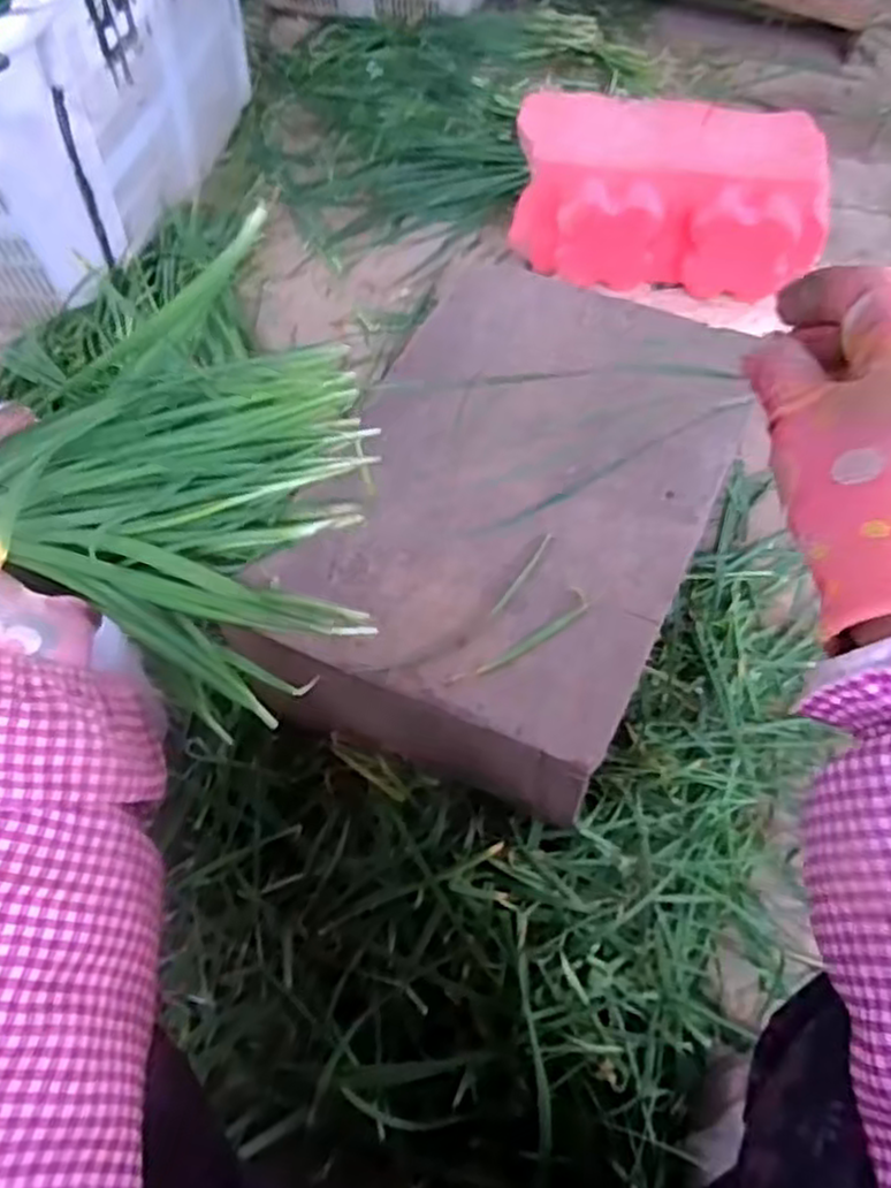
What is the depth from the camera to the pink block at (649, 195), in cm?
97.2
